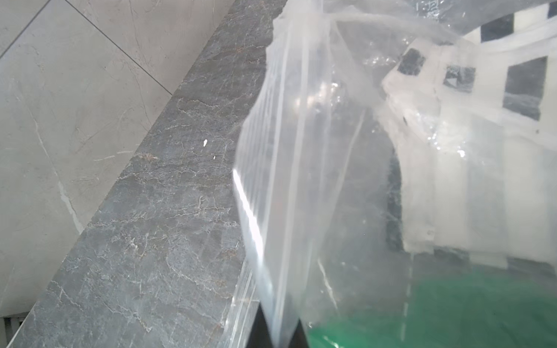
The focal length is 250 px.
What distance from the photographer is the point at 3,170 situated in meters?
0.363

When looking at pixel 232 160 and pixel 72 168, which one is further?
pixel 72 168

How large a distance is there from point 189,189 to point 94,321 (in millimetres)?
170

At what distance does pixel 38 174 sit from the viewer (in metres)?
0.392

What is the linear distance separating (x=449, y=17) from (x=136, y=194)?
0.410m

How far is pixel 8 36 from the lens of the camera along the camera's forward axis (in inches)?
12.85

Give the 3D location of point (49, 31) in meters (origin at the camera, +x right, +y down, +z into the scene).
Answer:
(-0.323, -0.188, 0.350)

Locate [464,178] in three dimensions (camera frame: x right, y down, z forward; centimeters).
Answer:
(11.6, 0.2, 15.3)

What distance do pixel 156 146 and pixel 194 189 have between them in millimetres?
127

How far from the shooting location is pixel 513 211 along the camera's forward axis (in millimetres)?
138

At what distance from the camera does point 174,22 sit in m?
0.463

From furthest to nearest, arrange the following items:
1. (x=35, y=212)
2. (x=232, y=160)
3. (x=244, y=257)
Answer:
1. (x=35, y=212)
2. (x=232, y=160)
3. (x=244, y=257)

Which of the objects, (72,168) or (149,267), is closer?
(149,267)

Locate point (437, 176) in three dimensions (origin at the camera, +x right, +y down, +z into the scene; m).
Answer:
(0.104, 0.001, 0.161)

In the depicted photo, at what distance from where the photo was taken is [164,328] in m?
0.243

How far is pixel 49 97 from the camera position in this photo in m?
0.373

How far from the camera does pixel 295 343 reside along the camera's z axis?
0.228ft

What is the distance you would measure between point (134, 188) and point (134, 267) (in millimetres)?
109

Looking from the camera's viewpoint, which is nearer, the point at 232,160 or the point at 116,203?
the point at 232,160

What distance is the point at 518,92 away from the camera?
15.3 cm

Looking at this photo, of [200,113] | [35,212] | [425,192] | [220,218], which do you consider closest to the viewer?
[425,192]

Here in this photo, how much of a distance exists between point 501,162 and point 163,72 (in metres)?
0.513

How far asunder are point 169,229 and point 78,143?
0.854 feet
